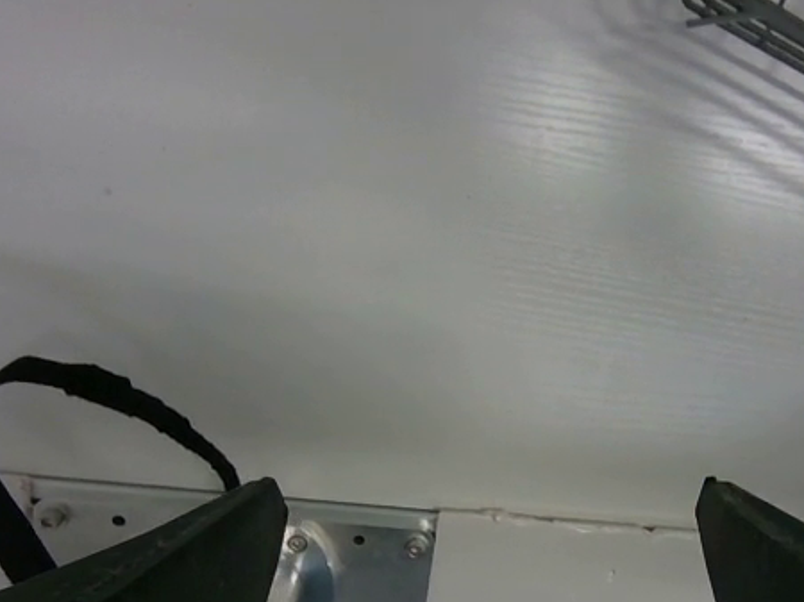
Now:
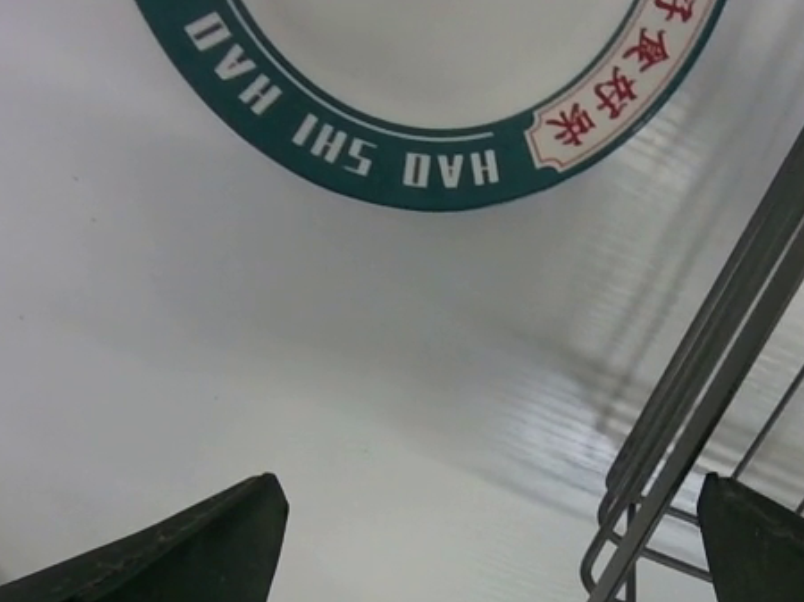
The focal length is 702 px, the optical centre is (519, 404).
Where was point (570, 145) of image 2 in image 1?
out of view
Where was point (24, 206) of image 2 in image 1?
[154, 39]
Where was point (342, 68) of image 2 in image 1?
out of view
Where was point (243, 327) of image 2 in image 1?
[350, 105]
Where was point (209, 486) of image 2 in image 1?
[345, 269]
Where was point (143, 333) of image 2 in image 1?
[268, 133]
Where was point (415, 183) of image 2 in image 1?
out of view
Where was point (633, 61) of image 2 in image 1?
out of view
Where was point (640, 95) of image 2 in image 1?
out of view
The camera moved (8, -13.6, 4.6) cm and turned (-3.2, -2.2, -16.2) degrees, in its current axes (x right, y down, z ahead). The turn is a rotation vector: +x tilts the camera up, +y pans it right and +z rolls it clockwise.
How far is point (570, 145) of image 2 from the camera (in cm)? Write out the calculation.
Same point in image 1: out of view, so can't triangulate
Depth ≈ 21.7 cm
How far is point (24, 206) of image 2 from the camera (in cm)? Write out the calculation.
Same point in image 1: (154, 39)
Lens distortion: small
Without the rotation = (154, 39) rotated by (3.2, 2.2, 16.2) degrees = (298, -92)
Shift in y = -92 - 206 = -298 px
Pixels from centre = -92 - 404 = -496 px
Depth = (focal length * move down - pixels from centre * move ahead) / shift = (702 * (-13.6) - (-496) * 4.6) / (-298) = (-9547.2 - (-2281.6)) / (-298) = -7265.6 / (-298) = 24.4 cm
